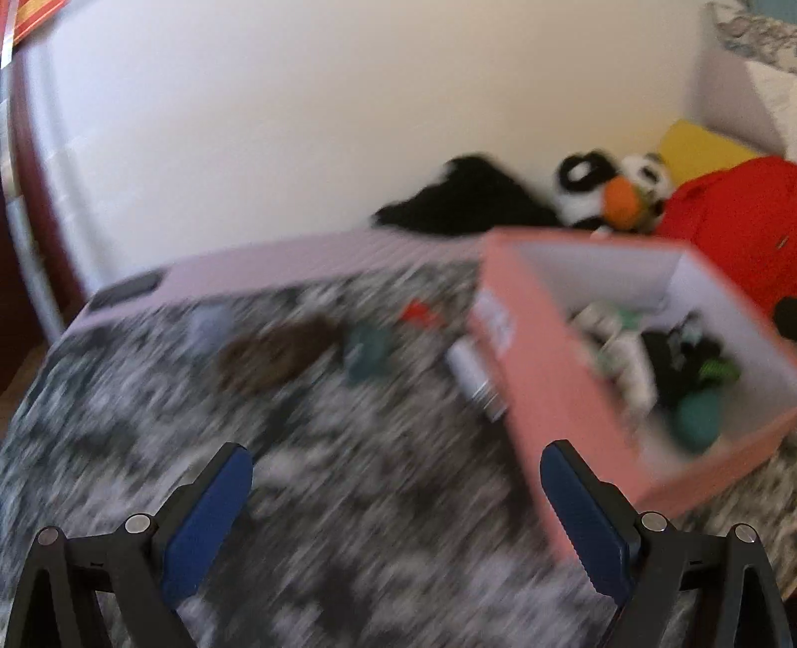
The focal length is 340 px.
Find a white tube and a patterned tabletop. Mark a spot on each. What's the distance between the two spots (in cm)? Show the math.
White tube: pixel (473, 376), depth ≈ 32.6 cm
Patterned tabletop: pixel (348, 498), depth ≈ 26.1 cm
Offset in the image plane ≈ 15.4 cm
Depth offset = 32.6 − 26.1 = 6.5 cm
Straight-line distance = √(offset in the image plane² + depth offset²) = √(15.4² + 6.5²) = 16.7 cm
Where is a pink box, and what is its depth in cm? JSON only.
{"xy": [548, 399], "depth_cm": 24.1}
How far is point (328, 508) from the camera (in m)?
0.255
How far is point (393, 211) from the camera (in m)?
0.606
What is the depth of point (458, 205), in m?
0.586
